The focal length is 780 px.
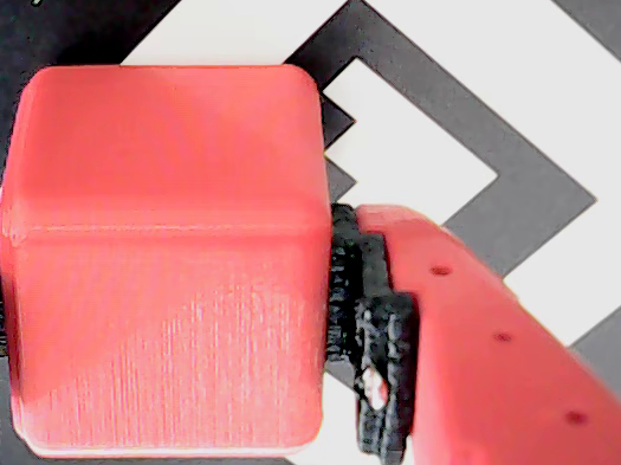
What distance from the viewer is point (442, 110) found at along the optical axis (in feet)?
0.243

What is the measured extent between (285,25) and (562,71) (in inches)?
1.06

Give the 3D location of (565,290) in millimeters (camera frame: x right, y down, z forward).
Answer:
(28, 6, 84)

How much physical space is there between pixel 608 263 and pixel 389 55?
0.112ft

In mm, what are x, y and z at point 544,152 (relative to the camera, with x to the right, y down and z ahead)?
(23, -8, 77)

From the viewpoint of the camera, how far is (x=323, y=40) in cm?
7.0

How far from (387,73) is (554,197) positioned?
22mm

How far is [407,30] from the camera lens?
0.071 m

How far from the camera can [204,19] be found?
0.069m

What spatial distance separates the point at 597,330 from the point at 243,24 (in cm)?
5.2

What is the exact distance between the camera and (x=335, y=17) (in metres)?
0.069

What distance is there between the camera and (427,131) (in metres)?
0.075

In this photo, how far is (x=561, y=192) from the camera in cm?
7.9

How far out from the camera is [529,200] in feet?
0.259

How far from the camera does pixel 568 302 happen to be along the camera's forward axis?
85 millimetres

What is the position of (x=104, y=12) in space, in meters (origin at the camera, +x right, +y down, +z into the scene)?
(-0.018, -0.020, 0.068)

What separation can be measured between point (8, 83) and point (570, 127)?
54mm
